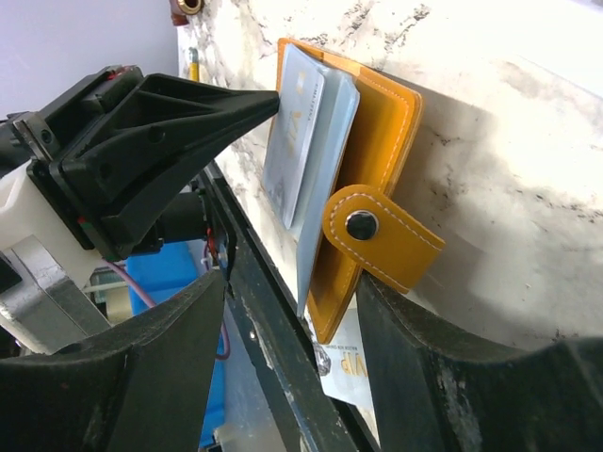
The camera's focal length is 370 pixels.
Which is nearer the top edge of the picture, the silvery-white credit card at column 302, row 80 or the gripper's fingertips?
The silvery-white credit card at column 302, row 80

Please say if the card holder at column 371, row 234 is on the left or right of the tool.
Right!

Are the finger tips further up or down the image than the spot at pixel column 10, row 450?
Up

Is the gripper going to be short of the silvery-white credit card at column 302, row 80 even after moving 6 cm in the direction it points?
yes

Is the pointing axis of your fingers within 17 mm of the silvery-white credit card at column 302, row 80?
no

